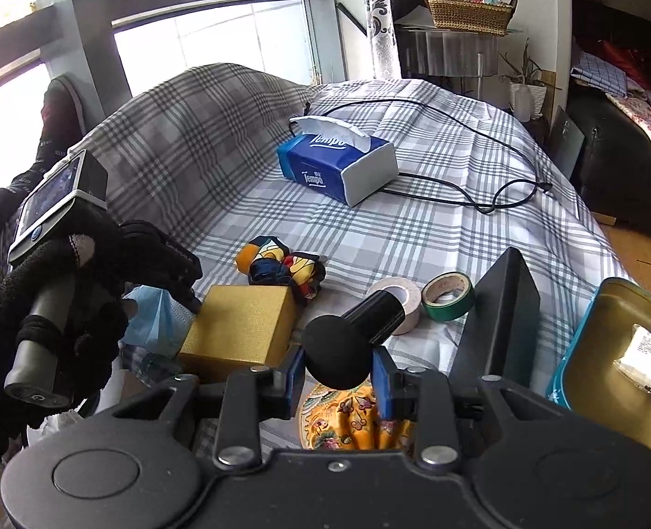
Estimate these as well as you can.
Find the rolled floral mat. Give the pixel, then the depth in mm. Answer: This photo doesn't show any rolled floral mat.
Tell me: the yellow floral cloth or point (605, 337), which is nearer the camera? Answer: Closer: the yellow floral cloth
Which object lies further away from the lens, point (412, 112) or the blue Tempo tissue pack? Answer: Looks like point (412, 112).
